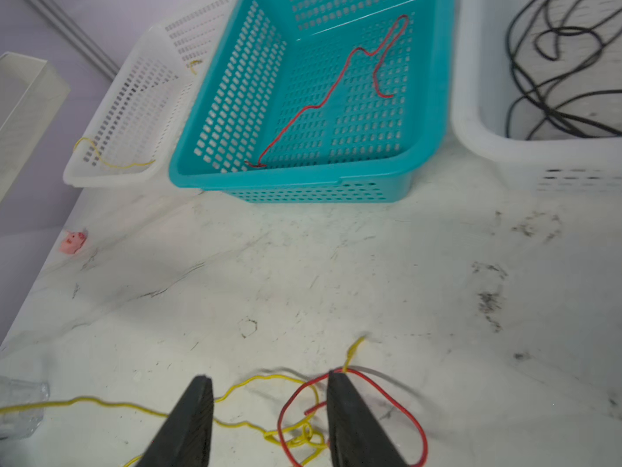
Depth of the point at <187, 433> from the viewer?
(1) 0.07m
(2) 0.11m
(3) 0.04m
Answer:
1
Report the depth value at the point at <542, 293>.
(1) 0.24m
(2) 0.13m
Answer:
1
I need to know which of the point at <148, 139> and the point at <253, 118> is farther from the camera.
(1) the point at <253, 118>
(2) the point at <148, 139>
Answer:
2
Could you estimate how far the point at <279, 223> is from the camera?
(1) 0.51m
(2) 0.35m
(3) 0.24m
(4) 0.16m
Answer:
2
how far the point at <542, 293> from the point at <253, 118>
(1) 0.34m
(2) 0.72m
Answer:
1
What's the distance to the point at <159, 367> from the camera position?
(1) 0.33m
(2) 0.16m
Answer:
1
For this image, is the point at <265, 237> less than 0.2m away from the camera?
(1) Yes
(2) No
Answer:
2
